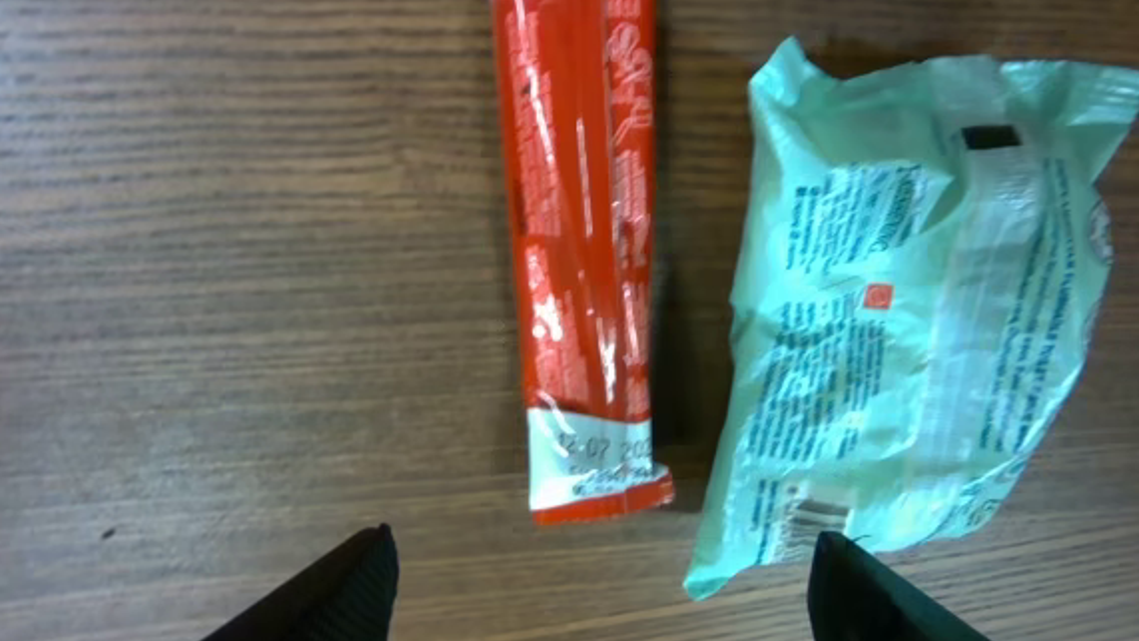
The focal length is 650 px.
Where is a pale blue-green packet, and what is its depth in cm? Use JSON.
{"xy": [930, 254], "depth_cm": 12.3}
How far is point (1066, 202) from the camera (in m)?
0.12
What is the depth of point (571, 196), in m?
0.12
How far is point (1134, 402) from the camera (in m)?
0.19
